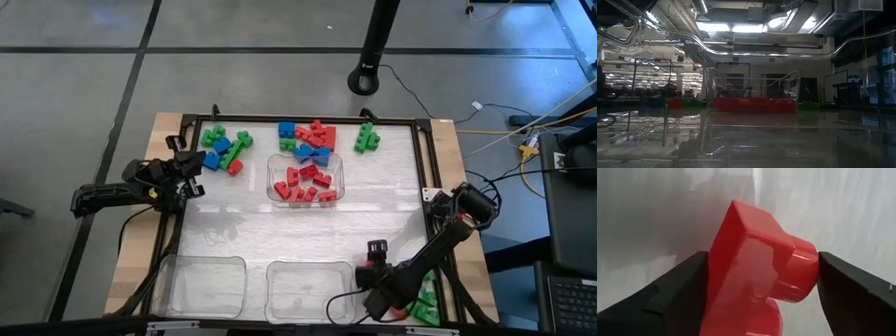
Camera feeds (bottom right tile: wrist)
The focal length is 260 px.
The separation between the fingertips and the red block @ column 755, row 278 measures 0.02 m.
